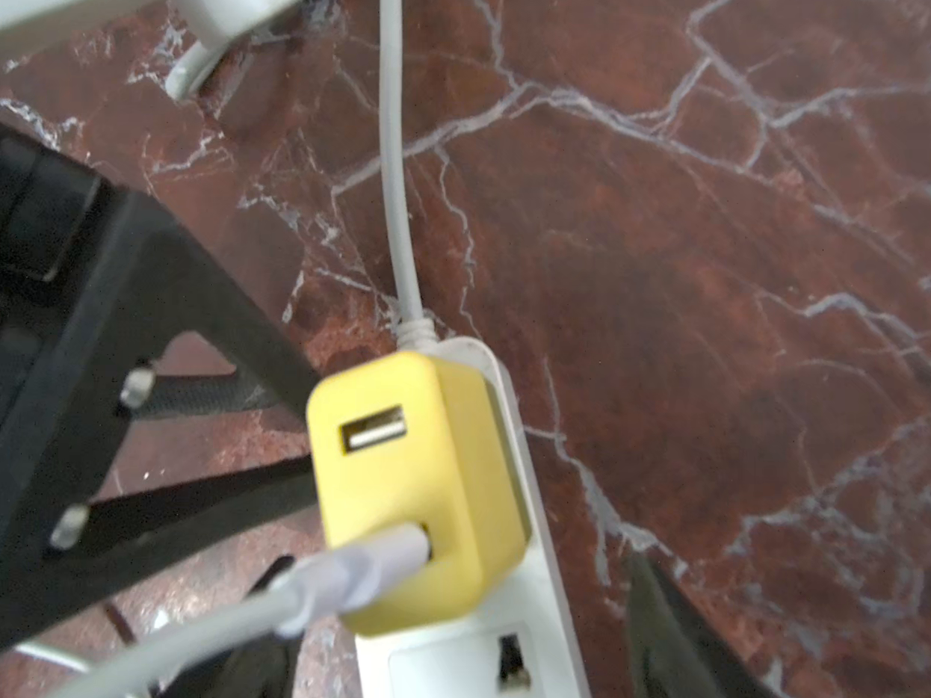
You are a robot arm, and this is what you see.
### From the camera, how far is the power strip?
Options: 6 centimetres | 11 centimetres
11 centimetres

### fingertips—the yellow charger block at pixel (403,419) distance?
Options: 7 centimetres | 2 centimetres | 1 centimetre | 3 centimetres
3 centimetres

### sideways + vertical offset from gripper axis to the power strip
Options: 1 centimetre to the right, 3 centimetres down | 1 centimetre to the right, 3 centimetres up
1 centimetre to the right, 3 centimetres down

